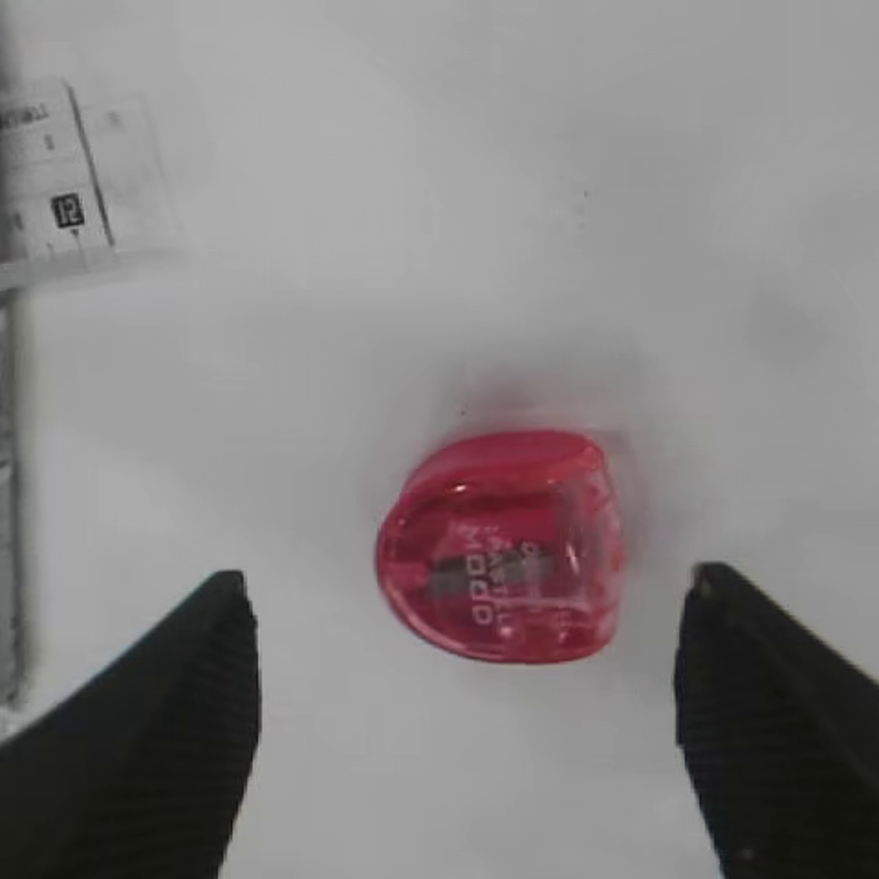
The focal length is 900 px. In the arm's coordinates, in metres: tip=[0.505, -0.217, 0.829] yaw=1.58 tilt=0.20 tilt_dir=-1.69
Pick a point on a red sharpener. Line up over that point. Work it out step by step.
Red sharpener: pixel (504, 542)
Going straight down, the gripper lands at: (489, 504)
Error right in the image ≈ 0.003 m
Error up in the image ≈ -0.006 m
Image right, in the arm's axes = (cos(yaw), sin(yaw)) = (cos(1.58), sin(1.58)) = (-0.009, 1.000)
Image up, in the arm's axes = (-sin(yaw), cos(yaw)) = (-1.000, -0.009)
Move = error right × image right + error up × image up = 0.003 × (-0.009, 1.000) + (-0.006) × (-1.000, -0.009) = (0.006, 0.003) m
Target = tip + move = (0.505, -0.217) + (0.006, 0.003) = (0.511, -0.214) m
Length of the move = √(0.006² + 0.003²) = 0.007 m
Lined up before moving (within 0.02 m)? 0.007 < 0.02, so yes
